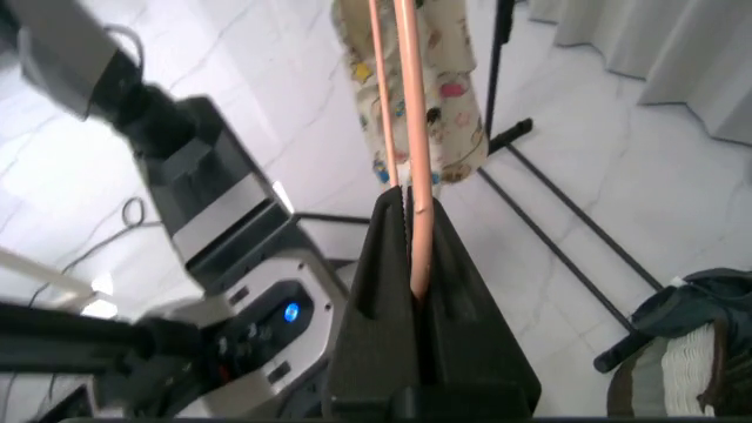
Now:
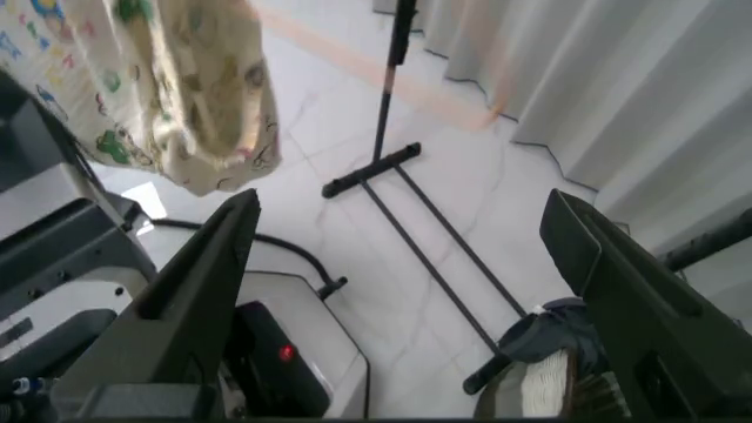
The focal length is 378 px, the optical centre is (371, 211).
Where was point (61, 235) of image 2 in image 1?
[256, 227]
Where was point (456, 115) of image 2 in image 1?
[570, 84]
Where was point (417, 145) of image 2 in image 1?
[529, 120]
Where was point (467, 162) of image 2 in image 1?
[585, 132]
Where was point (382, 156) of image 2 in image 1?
[492, 137]
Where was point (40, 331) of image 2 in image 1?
[254, 295]
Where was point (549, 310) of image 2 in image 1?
[691, 283]
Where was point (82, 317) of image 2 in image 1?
[280, 285]
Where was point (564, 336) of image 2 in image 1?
[711, 309]
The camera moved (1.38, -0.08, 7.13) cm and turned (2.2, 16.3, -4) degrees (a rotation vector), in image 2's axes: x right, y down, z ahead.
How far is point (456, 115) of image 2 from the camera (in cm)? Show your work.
Same point in image 1: (570, 84)
Lens distortion: small
Without the rotation = (570, 84) rotated by (-2.2, -16.3, 4) degrees = (453, 121)
Disparity in y = 121 − 115 = 6 px, too small to triangulate
Estimated depth ≈ 152.3 cm
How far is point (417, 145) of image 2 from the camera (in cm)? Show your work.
Same point in image 1: (529, 120)
Lens distortion: small
Without the rotation = (529, 120) rotated by (-2.2, -16.3, 4) degrees = (418, 148)
Disparity in y = 148 − 145 = 3 px, too small to triangulate
Estimated depth ≈ 137.6 cm
